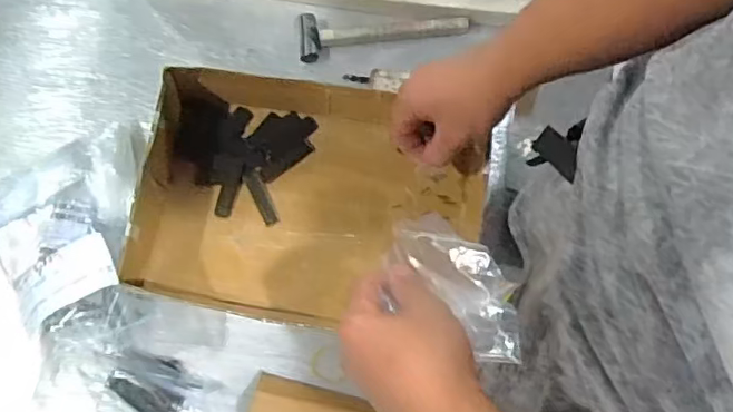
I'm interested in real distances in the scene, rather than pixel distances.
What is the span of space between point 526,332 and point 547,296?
0.145 feet

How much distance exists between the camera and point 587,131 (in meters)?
0.383

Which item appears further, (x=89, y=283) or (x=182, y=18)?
(x=182, y=18)

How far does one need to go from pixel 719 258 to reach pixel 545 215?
0.255 metres

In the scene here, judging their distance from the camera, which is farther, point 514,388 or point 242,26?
point 242,26

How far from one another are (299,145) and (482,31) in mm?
236

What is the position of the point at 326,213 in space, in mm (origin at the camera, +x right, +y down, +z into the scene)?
(-39, 7, 629)

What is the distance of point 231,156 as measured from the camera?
0.640m

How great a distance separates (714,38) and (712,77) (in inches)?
1.16

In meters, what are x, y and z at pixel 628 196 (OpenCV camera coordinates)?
(0.132, -0.005, 0.320)

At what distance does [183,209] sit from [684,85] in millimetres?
457

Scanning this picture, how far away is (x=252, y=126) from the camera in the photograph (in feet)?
2.130

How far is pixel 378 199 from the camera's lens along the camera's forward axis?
63.5 cm

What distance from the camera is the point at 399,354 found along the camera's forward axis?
377 millimetres

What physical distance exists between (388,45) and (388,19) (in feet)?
0.108

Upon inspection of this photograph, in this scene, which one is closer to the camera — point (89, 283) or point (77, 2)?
point (89, 283)

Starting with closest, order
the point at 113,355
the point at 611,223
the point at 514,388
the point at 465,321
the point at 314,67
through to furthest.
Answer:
the point at 611,223, the point at 465,321, the point at 514,388, the point at 113,355, the point at 314,67

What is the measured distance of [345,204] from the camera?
632mm

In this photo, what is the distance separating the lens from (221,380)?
1.943ft

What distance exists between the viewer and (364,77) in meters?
0.667

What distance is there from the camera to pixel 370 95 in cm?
60.7

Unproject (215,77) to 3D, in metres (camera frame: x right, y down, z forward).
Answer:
(-0.146, -0.125, 0.617)

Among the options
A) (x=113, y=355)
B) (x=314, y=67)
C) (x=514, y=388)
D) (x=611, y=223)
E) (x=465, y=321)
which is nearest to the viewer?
(x=611, y=223)
